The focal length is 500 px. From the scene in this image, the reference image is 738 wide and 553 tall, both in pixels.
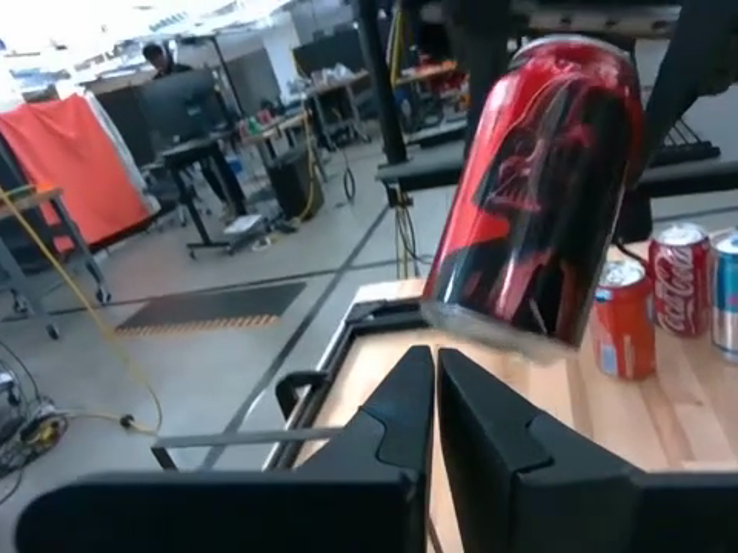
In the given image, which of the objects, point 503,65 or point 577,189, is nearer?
point 577,189

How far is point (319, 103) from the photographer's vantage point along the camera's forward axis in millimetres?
5858

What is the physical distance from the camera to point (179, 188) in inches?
180.63

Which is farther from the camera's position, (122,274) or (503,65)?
(122,274)

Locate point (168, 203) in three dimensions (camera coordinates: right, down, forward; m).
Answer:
(-2.315, -0.844, 5.851)

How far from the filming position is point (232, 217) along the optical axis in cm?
511.3

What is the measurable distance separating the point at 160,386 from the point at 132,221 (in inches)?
132.02

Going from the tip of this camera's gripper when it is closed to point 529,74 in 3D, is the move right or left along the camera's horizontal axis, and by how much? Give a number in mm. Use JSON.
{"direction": "right", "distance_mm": 48}

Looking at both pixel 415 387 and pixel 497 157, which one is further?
pixel 497 157

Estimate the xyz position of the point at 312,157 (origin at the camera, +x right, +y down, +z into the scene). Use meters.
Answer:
(-0.584, -1.253, 5.281)

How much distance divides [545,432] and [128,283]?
16.619ft

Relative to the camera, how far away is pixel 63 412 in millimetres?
2777

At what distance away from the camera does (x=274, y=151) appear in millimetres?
5307

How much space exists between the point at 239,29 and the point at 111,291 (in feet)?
9.893

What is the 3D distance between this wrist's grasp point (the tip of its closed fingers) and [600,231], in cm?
9.4

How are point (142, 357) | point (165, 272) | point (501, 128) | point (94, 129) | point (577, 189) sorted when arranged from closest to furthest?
1. point (577, 189)
2. point (501, 128)
3. point (142, 357)
4. point (165, 272)
5. point (94, 129)

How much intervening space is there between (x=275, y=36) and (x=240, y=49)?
1.424 ft

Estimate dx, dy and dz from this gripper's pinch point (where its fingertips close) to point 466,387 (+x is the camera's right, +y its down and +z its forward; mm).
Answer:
(2, -1, -26)

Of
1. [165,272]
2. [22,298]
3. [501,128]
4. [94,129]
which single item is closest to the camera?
[501,128]

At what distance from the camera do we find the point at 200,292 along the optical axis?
12.695ft

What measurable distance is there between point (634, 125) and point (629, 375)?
0.423m

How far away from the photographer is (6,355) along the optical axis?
3.466m

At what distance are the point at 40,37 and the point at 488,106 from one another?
19.464ft

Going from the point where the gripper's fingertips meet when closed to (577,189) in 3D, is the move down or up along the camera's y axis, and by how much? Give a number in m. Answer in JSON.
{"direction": "up", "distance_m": 0.050}

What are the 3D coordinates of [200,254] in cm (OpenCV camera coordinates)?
(-160.9, -21.3, 484.2)

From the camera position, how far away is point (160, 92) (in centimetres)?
408.9

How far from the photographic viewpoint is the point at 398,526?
3.5 centimetres
